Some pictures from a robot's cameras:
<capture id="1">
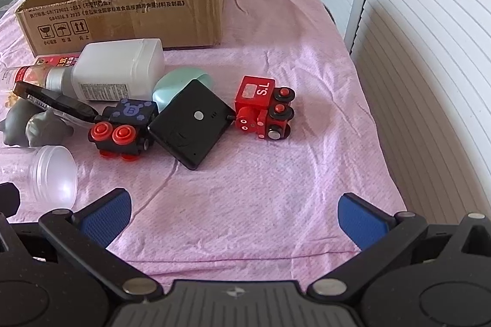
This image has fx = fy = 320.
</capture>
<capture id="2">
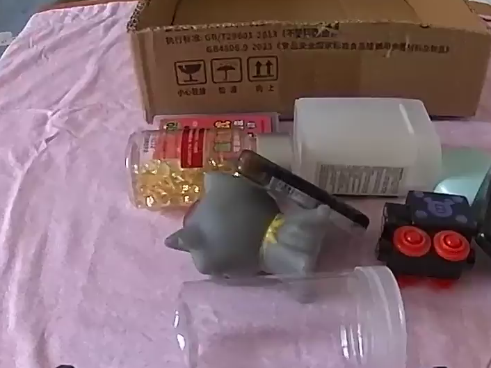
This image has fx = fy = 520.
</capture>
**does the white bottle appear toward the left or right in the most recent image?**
Right.

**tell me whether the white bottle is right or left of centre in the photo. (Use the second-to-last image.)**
Left.

